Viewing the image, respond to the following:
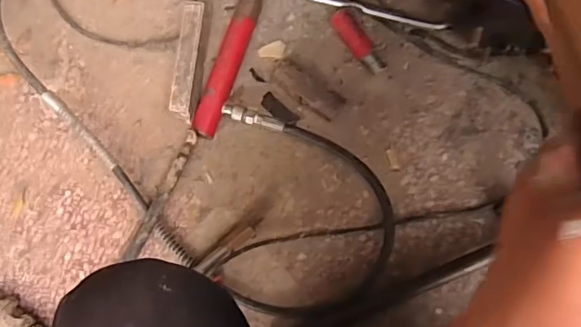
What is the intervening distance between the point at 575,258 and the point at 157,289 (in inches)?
10.45

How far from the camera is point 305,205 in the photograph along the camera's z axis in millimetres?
773

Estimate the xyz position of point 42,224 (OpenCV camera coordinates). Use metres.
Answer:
(-0.402, 0.098, 0.769)

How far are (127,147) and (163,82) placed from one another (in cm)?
11.8

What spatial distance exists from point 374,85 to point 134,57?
38.3 cm

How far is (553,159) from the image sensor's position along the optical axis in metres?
0.243

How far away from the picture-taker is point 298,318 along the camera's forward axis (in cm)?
73.6

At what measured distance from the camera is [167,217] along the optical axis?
0.764 metres

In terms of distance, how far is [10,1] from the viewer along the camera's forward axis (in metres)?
0.838

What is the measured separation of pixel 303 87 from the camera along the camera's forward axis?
0.761 metres

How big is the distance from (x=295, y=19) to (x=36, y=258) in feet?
1.844

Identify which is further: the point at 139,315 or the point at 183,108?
the point at 183,108

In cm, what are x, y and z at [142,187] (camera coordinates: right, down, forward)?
(-23.4, 3.7, 77.3)

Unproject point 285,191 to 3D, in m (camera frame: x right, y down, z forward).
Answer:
(-0.011, 0.043, 0.772)

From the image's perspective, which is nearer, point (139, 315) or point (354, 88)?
point (139, 315)

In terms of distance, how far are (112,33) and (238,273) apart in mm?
445

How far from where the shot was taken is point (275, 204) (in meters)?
0.768

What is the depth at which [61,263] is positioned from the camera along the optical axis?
76.0 centimetres

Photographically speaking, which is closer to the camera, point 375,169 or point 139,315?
point 139,315

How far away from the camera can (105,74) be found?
0.819 meters

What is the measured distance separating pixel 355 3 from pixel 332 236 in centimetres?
35.1
